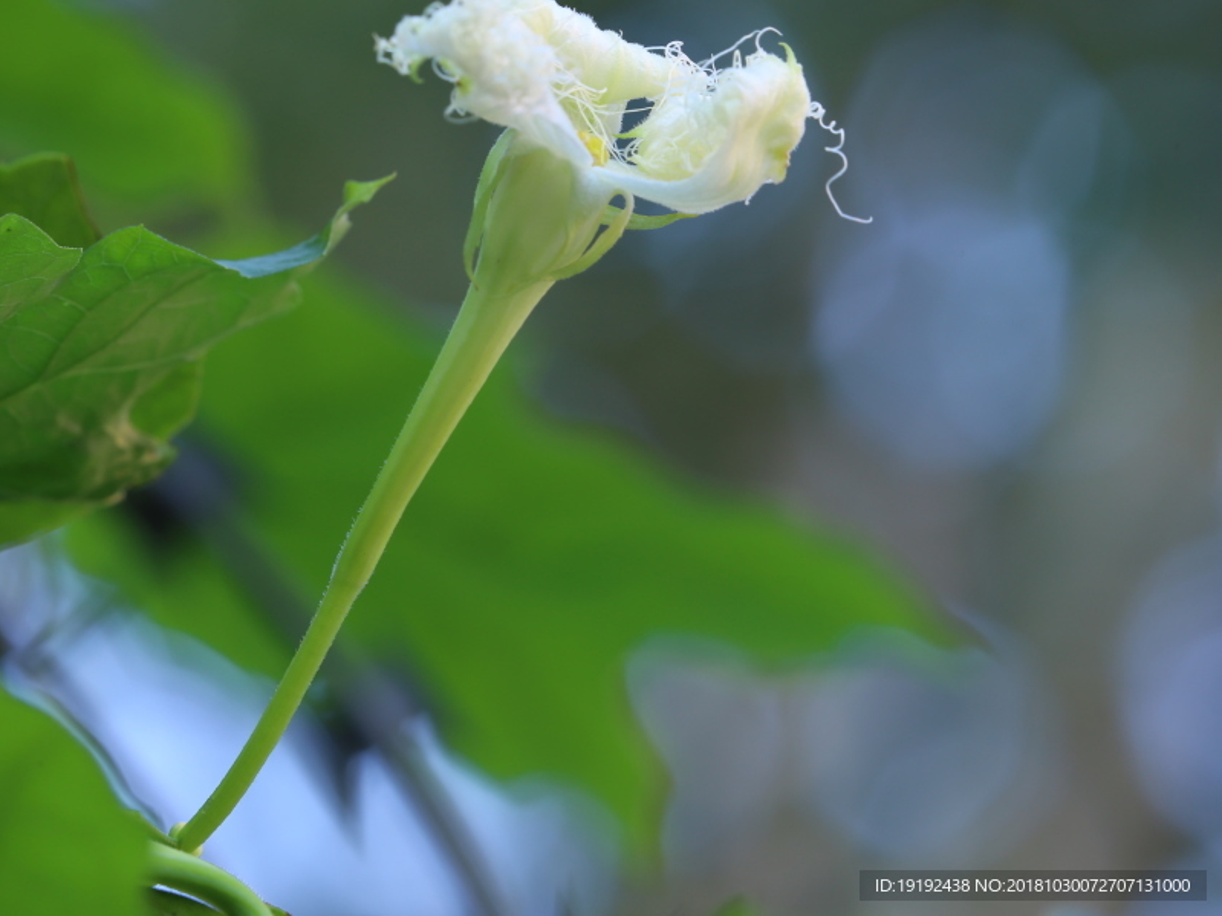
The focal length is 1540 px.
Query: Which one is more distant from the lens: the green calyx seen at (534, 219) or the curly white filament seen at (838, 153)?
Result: the curly white filament
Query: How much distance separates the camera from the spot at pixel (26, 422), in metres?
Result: 0.149 metres
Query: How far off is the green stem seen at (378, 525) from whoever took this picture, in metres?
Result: 0.136 metres
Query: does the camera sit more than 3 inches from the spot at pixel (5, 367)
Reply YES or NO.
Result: YES
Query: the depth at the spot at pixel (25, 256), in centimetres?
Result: 13.0 centimetres
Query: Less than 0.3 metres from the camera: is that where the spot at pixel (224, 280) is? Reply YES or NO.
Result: YES
